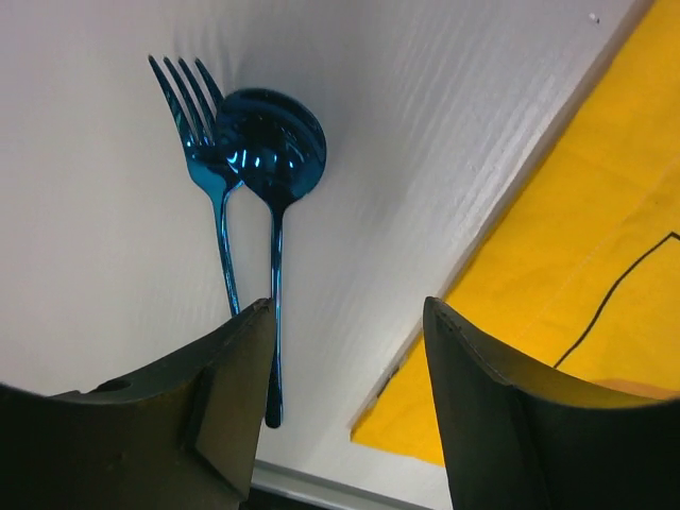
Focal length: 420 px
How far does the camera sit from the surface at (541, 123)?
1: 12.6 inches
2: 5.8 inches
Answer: 2
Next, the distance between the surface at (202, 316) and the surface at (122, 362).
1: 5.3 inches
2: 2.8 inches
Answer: 2
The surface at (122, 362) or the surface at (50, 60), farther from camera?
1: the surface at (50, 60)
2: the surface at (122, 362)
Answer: 2
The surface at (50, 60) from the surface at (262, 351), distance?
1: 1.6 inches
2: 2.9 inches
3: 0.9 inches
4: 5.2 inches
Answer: 4
